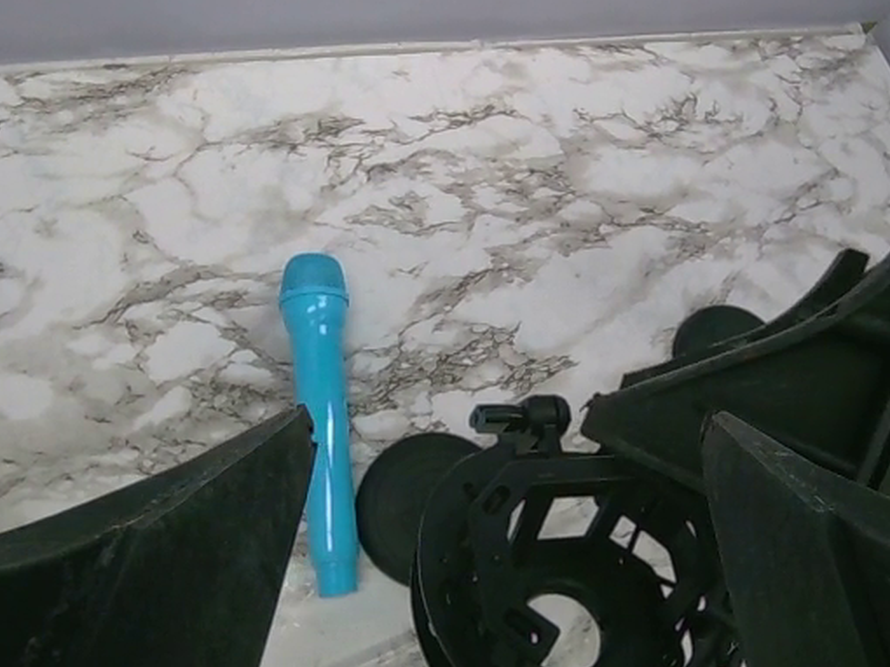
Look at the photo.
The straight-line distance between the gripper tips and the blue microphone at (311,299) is 14.1 in.
